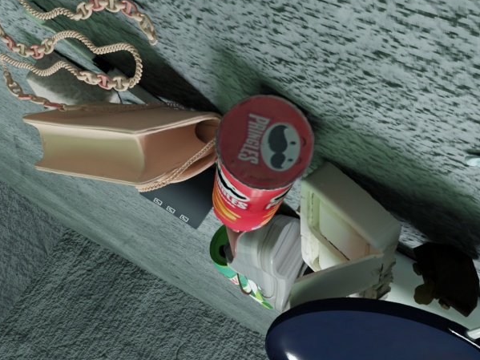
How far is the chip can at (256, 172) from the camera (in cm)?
65.0
